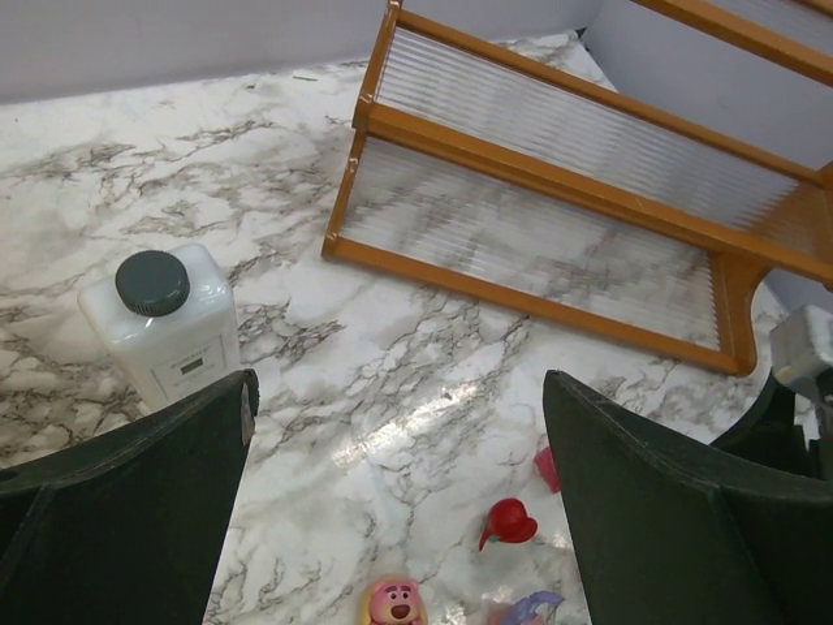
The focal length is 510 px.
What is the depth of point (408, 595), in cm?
37.6
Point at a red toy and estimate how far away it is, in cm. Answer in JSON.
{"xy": [510, 524], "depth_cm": 40.6}
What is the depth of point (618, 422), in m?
0.100
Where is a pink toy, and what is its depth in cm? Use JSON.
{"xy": [392, 602], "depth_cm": 37.0}
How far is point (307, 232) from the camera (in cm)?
51.9
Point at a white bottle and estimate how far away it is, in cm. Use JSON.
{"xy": [163, 318], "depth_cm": 28.2}
